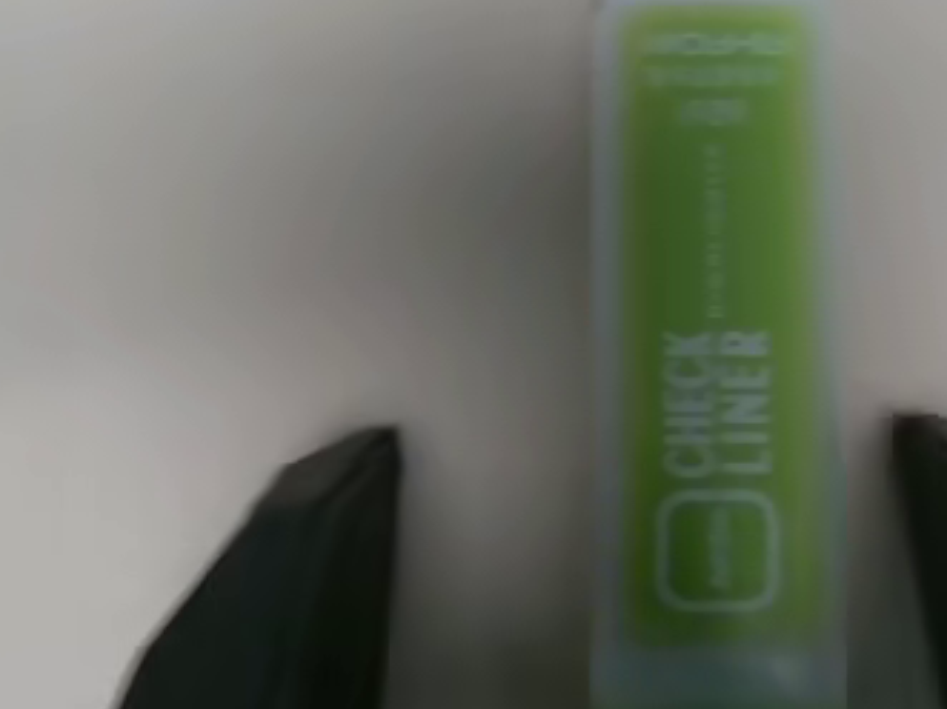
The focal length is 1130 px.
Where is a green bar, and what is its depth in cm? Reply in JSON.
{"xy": [719, 358], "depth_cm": 10.3}
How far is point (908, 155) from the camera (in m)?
0.123
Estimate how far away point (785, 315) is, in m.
0.104
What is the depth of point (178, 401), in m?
0.122
